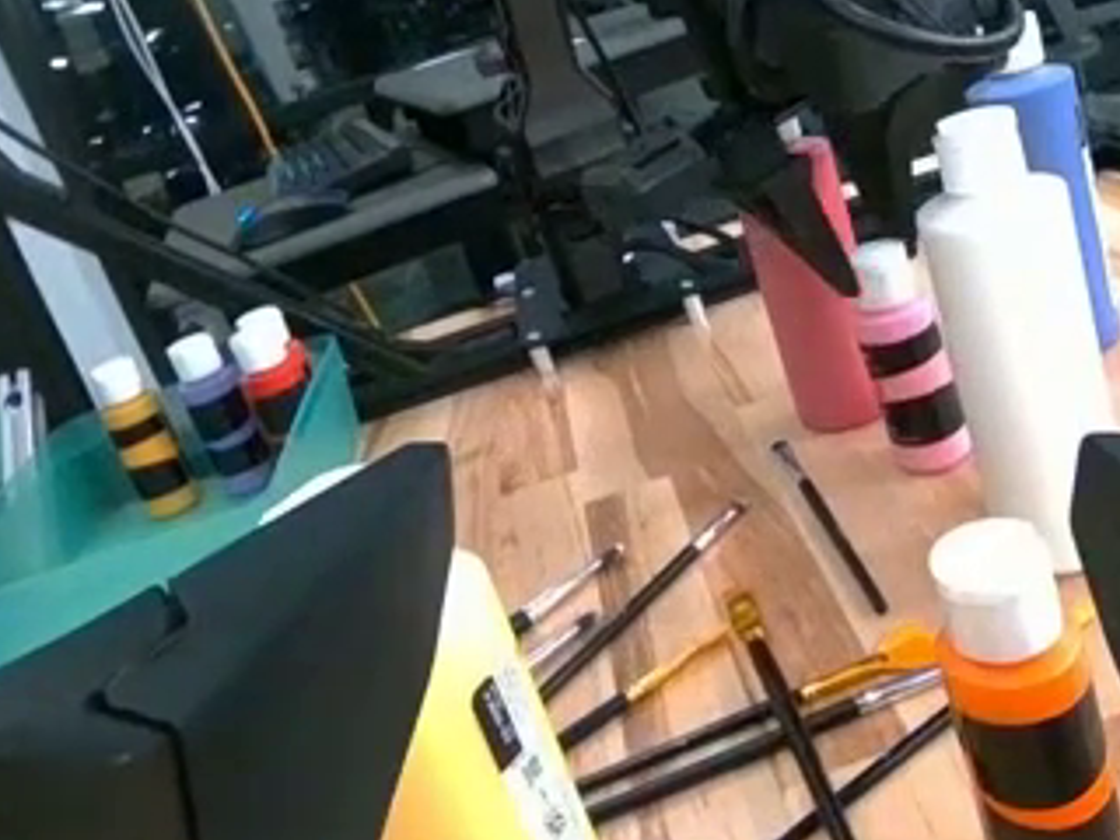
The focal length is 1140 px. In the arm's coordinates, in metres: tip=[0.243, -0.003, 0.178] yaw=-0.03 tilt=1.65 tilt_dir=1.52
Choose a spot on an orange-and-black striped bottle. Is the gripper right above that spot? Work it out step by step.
Orange-and-black striped bottle: at (1016, 652)
Spot straight below the gripper: below the picture
Gap right in the picture ~ 0.030 m
Gap up in the picture ~ 0.117 m
Picture right, in the arm's axes = (cos(yaw), sin(yaw)) = (cos(-0.03), sin(-0.03)) = (1.000, -0.030)
Picture up, in the arm's axes = (-sin(yaw), cos(yaw)) = (0.030, 1.000)
Move = gap right * picture right + gap up * picture up = 0.030 * (1.000, -0.030) + 0.117 * (0.030, 1.000) = (0.034, 0.116) m
Goal = tip + move = (0.243, -0.003) + (0.034, 0.116) = (0.277, 0.113) m
Distance to move = sqrt(0.034**2 + 0.116**2) = 0.121 m
Lined up (within 0.02 m)? 0.121 >= 0.02, so no
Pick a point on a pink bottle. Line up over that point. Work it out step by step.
Pink bottle: at (831, 383)
Spot straight below the gripper: below the picture
Gap right in the picture ~ 0.011 m
Gap up in the picture ~ 0.411 m
Picture right, in the arm's axes = (cos(yaw), sin(yaw)) = (cos(-0.03), sin(-0.03)) = (1.000, -0.030)
Picture up, in the arm's axes = (-sin(yaw), cos(yaw)) = (0.030, 1.000)
Move = gap right * picture right + gap up * picture up = 0.011 * (1.000, -0.030) + 0.411 * (0.030, 1.000) = (0.023, 0.411) m
Goal = tip + move = (0.243, -0.003) + (0.023, 0.411) = (0.266, 0.408) m
Distance to move = sqrt(0.023**2 + 0.411**2) = 0.412 m
Lined up before the move (within 0.02 m)? 0.412 >= 0.02, so no
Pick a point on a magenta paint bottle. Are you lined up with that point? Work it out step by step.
Magenta paint bottle: at (901, 334)
Spot straight below the gripper: below the picture
Gap right in the picture ~ 0.044 m
Gap up in the picture ~ 0.346 m
Picture right, in the arm's axes = (cos(yaw), sin(yaw)) = (cos(-0.03), sin(-0.03)) = (1.000, -0.030)
Picture up, in the arm's axes = (-sin(yaw), cos(yaw)) = (0.030, 1.000)
Move = gap right * picture right + gap up * picture up = 0.044 * (1.000, -0.030) + 0.346 * (0.030, 1.000) = (0.054, 0.345) m
Goal = tip + move = (0.243, -0.003) + (0.054, 0.345) = (0.297, 0.342) m
Distance to move = sqrt(0.054**2 + 0.345**2) = 0.349 m
Lined up (within 0.02 m)? 0.349 >= 0.02, so no
